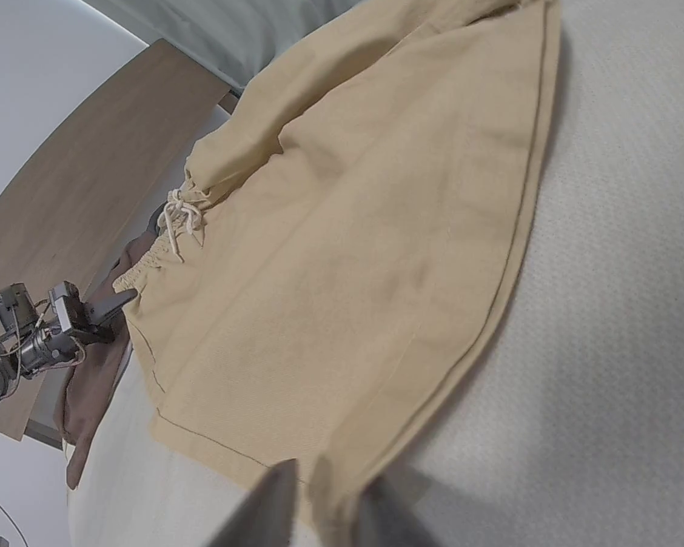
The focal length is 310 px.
I need the actual distance from point [108, 356] to point [281, 162], not the on-screen one. Tell me briefly.

About 36.0 centimetres.

I need the actual distance from point [235, 90] to point [320, 170], not the on-screen one. Tell me briefly.

About 135.5 centimetres.

I need the actual distance from point [444, 48] to point [346, 93], not the on-screen one. Tell me briefly.

About 6.1 centimetres.

Is the camera more than 20 centimetres away from point [281, 162]? Return a boolean.

true

distance camera point [79, 544]
Tell me briefly.

That's 19.4 centimetres.

What's the camera's distance to point [346, 93]? Tell me briefly.

Estimated at 17.2 centimetres.

